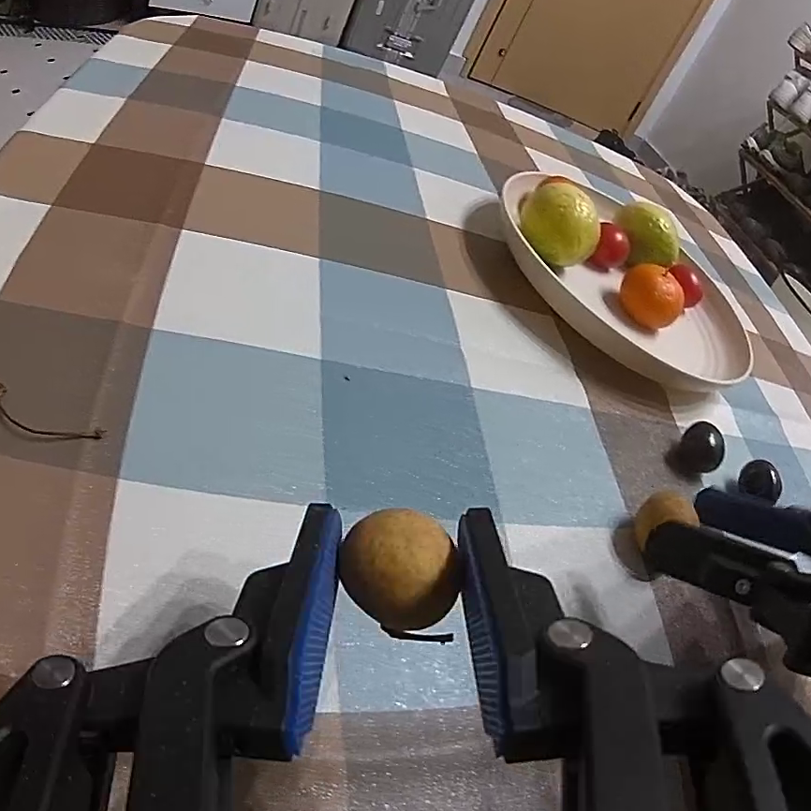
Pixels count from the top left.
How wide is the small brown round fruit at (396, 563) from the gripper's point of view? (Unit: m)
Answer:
The small brown round fruit at (396, 563) is roughly 0.026 meters across.
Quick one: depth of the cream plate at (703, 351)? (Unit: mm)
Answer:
The cream plate at (703, 351) has a depth from the camera of 349 millimeters.
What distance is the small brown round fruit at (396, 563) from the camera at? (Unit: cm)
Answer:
From the viewpoint of this photo, the small brown round fruit at (396, 563) is 11.1 centimeters away.
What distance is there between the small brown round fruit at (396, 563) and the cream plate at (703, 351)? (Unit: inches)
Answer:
Between the small brown round fruit at (396, 563) and the cream plate at (703, 351), the distance is 12.6 inches.
